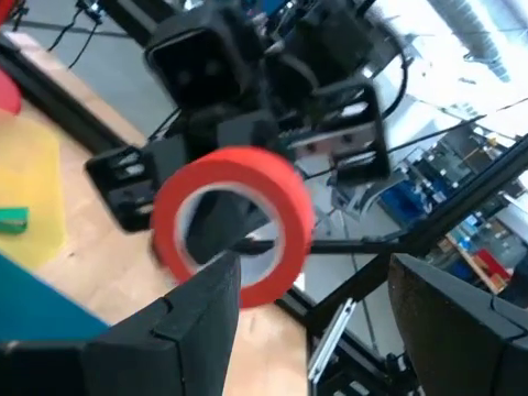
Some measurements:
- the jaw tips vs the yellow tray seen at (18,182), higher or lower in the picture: lower
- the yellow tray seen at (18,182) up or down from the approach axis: down
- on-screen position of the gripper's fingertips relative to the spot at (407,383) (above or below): above
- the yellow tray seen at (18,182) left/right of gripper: left
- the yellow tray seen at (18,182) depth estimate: 15.7 in
